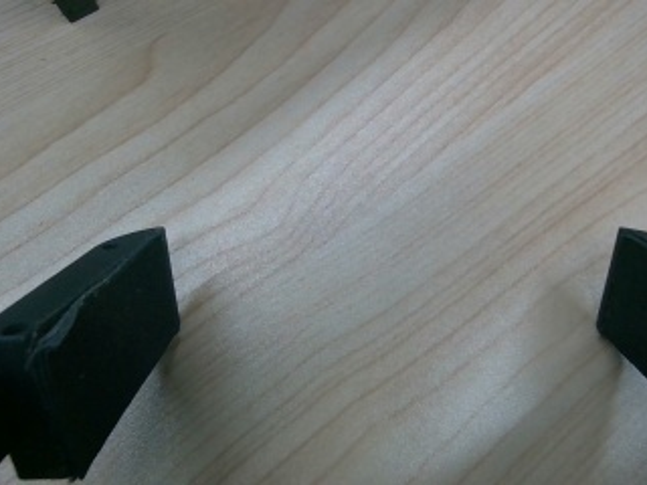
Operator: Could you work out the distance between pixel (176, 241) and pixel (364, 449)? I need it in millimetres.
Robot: Just about 79 millimetres.
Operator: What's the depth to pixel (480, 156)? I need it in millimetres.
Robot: Close to 139 millimetres.
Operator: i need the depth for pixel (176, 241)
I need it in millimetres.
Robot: That's 133 millimetres.
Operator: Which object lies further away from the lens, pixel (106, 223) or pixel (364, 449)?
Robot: That's pixel (106, 223).
